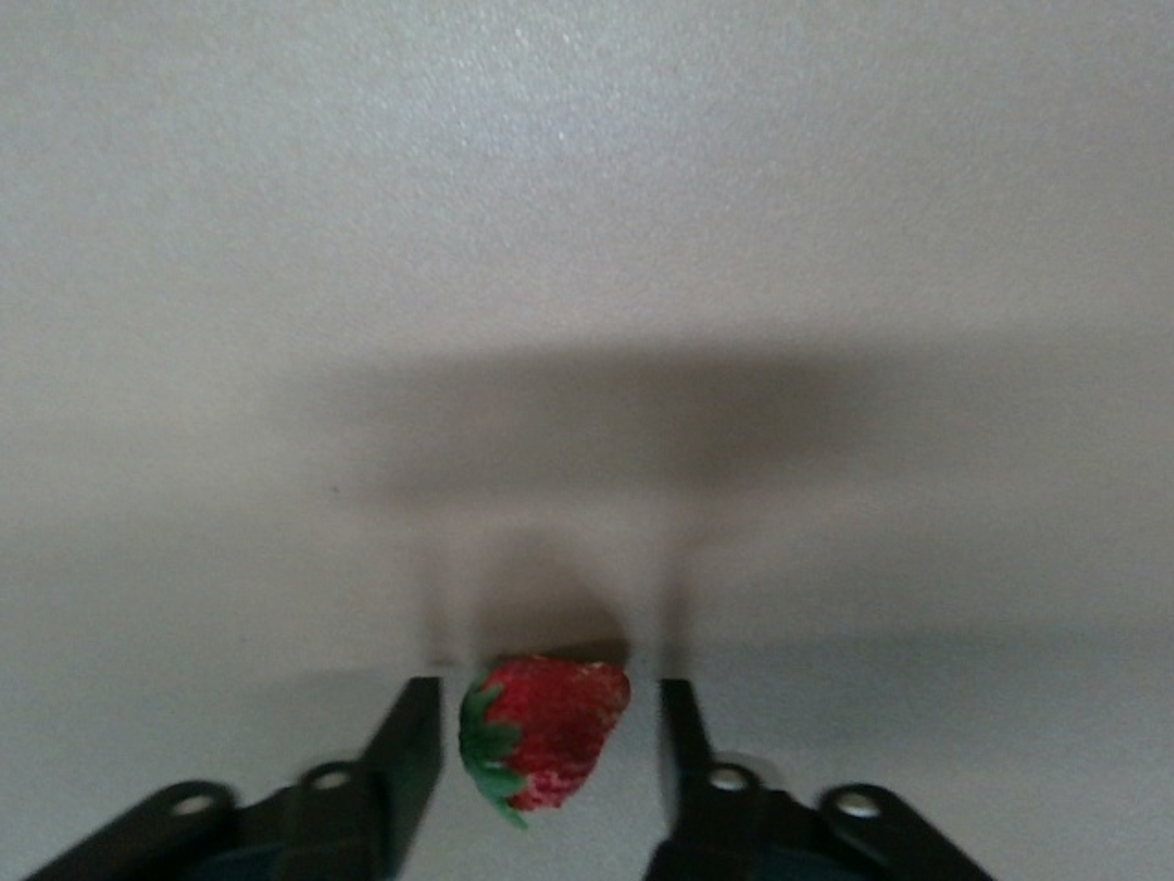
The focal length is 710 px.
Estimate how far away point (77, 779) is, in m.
0.17
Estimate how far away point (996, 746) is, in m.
0.16
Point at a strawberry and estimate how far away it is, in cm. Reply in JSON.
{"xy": [540, 716], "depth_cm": 13.3}
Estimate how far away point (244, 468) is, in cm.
14.9
